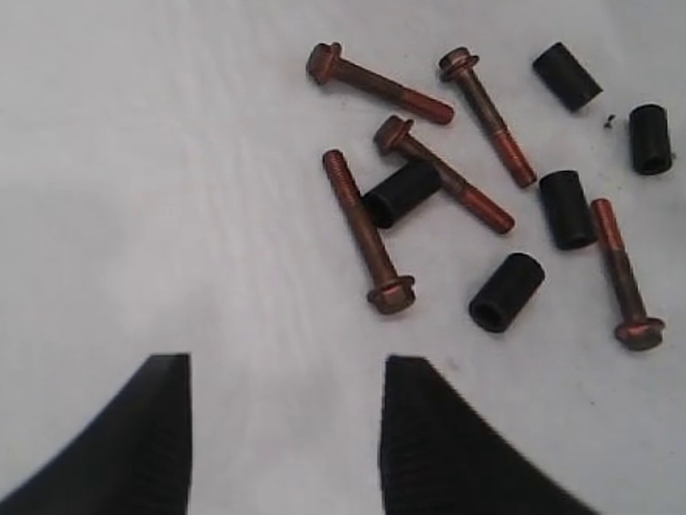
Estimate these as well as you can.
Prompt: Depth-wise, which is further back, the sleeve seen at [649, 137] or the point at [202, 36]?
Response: the sleeve seen at [649, 137]

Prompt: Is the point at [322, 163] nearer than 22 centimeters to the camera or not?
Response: nope

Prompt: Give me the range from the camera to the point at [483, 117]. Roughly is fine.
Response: 38 centimeters

